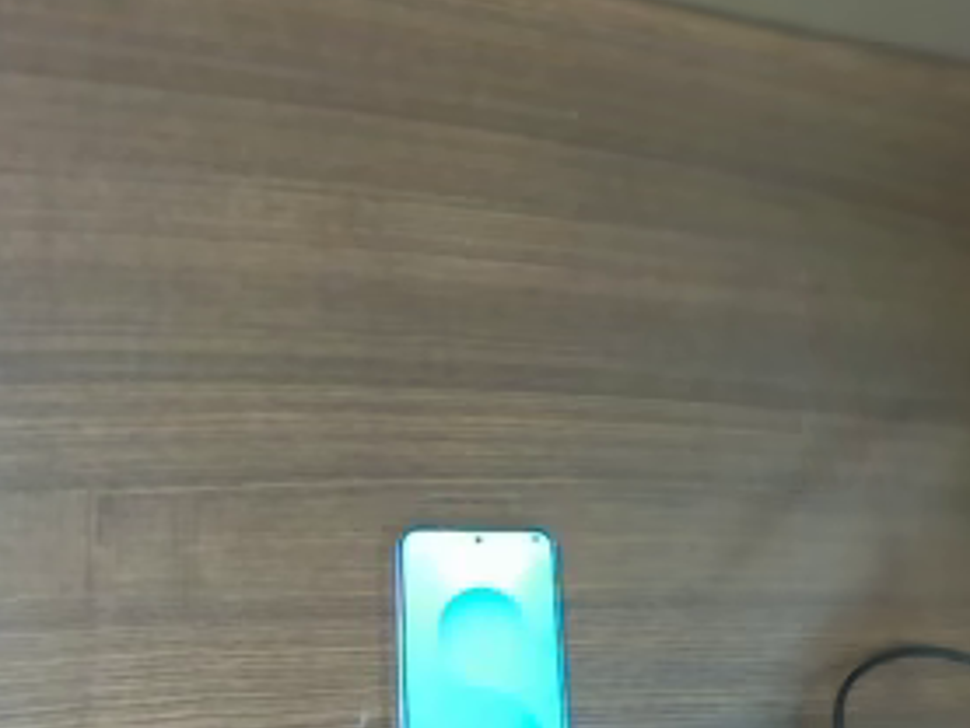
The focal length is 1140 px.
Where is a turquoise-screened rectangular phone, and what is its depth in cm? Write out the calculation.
Pixel: (481, 575)
Edge pixels: (399, 711), (564, 702)
Size in pixels = √((564 − 399)² + (711 − 702)²) = 165 px
Actual size ≈ 7.0 cm
Distance = focal length × actual size ÷ size in pixels = 1140 × 7.0 ÷ 165 = 48.4 cm
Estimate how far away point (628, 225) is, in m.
0.578
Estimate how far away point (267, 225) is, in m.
0.504
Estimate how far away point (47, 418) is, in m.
0.446
